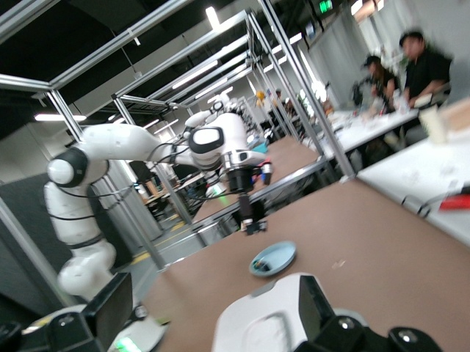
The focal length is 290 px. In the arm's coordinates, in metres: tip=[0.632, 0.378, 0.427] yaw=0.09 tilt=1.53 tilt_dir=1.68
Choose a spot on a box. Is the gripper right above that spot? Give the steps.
Box: at (268, 323)
Spot straight below the gripper: below the image
Error right in the image ≈ -0.061 m
Error up in the image ≈ 0.288 m
Image right, in the arm's axes = (cos(yaw), sin(yaw)) = (cos(0.09), sin(0.09)) = (0.996, 0.090)
Image up, in the arm's axes = (-sin(yaw), cos(yaw)) = (-0.090, 0.996)
Move = error right × image right + error up × image up = -0.061 × (0.996, 0.090) + 0.288 × (-0.090, 0.996) = (-0.087, 0.281) m
Target = tip + move = (0.632, 0.378) + (-0.087, 0.281) = (0.545, 0.659) m
Length of the move = √((-0.087)² + 0.281²) = 0.294 m
Lined up (within 0.02 m)? 0.294 ≥ 0.02, so no
